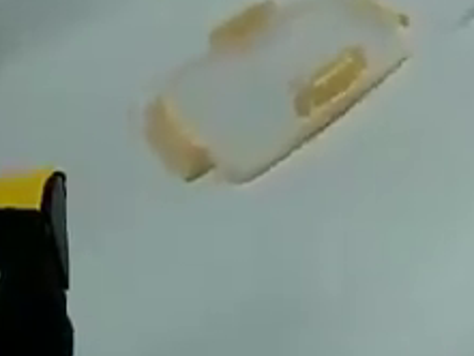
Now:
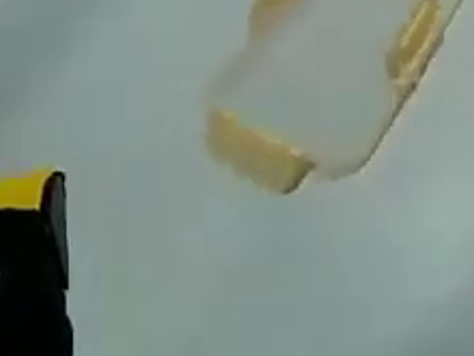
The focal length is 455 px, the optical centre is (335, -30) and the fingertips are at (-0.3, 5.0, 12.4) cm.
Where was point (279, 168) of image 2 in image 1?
[184, 159]
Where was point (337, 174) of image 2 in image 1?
[232, 179]
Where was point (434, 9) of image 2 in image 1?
[359, 66]
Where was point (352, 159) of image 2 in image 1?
[247, 171]
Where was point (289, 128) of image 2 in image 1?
[207, 132]
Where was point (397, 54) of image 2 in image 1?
[309, 95]
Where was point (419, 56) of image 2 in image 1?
[332, 103]
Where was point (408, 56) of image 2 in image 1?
[321, 101]
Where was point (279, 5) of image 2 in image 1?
[244, 36]
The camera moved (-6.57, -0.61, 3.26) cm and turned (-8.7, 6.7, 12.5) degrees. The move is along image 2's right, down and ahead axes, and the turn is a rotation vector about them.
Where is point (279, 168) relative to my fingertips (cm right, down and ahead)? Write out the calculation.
Same point in image 1: (184, 159)
Lens distortion: significant, but it mostly cancels in the depth
Corrected for the turn = (184, 159) rotated by (8.7, -6.7, -12.5) degrees = (170, 121)
Shift in x = 170 - 279 = -109 px
Pixels from centre = 170 - 335 = -165 px
Depth = (focal length * move right - pixels from centre * move ahead) / shift = (455 * (-6.57) - (-165) * 3.26) / (-109) = (-2989.35 - (-537.9)) / (-109) = -2451.45 / (-109) = 22.5 cm
Right of the camera ~ -3.0 cm
Down from the camera ~ 10.5 cm
From the fingertips = (right, down, depth) - fingertips = (-3.0, 10.5, 22.5) - (-0.3, 5.0, 12.4) = (-2.7, 5.5, 10.1) cm
If I closed now, would that point be between the fingertips? no
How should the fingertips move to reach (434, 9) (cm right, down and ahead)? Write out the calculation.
Same point in image 1: (359, 66)
Lens distortion: small
Corrected for the turn = (359, 66) rotated by (8.7, -6.7, -12.5) degrees = (318, -6)
Shift in x = 318 - 434 = -116 px
Pixels from centre = 318 - 335 = -17 px
Depth = (focal length * move right - pixels from centre * move ahead) / shift = (455 * (-6.57) - (-17) * 3.26) / (-116) = (-2989.35 - (-55.42)) / (-116) = -2933.93 / (-116) = 25.3 cm
Right of the camera = (x - centre x) * depth / focal length = (434 - 335) * 25.3 / 455 = 5.5 cm
Down from the camera = (y - centre y) * depth / focal length = (9 - (-30)) * 25.3 / 455 = 2.2 cm
From the fingertips = (right, down, depth) - fingertips = (5.5, 2.2, 25.3) - (-0.3, 5.0, 12.4) = (5.8, -2.8, 12.9) cm
If I closed now, would that point be between the fingertips? no
